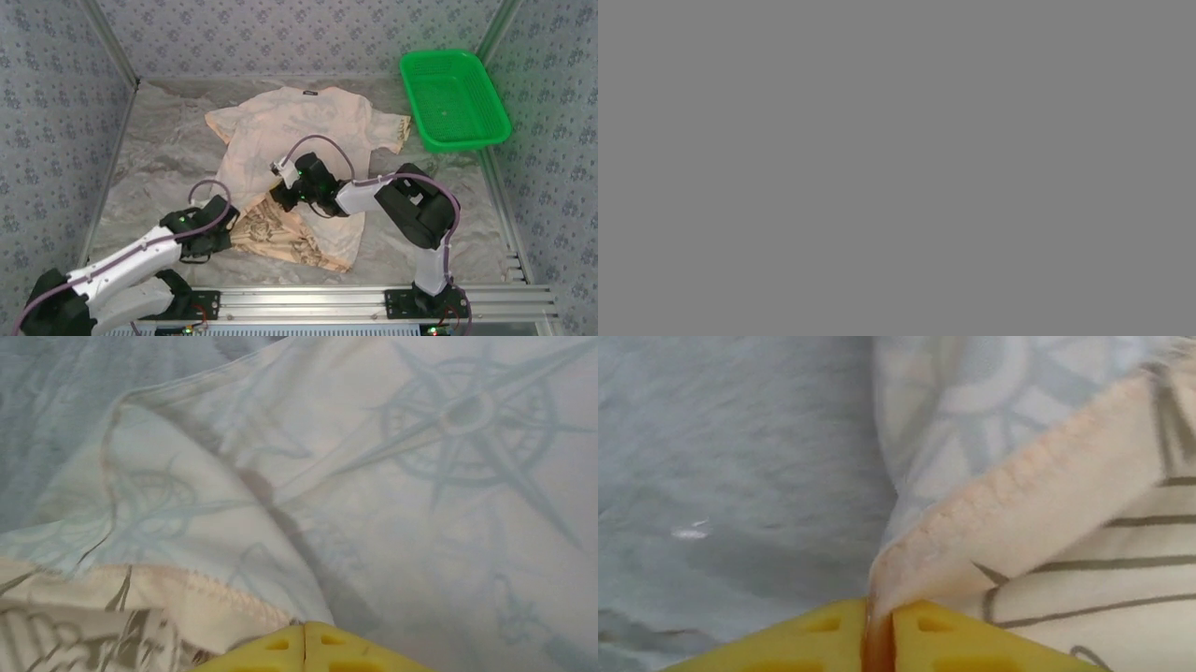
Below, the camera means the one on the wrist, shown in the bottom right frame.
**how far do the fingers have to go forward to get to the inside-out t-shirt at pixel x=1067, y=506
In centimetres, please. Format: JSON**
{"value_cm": 1.8}

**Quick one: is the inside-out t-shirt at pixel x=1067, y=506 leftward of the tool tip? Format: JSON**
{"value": false}

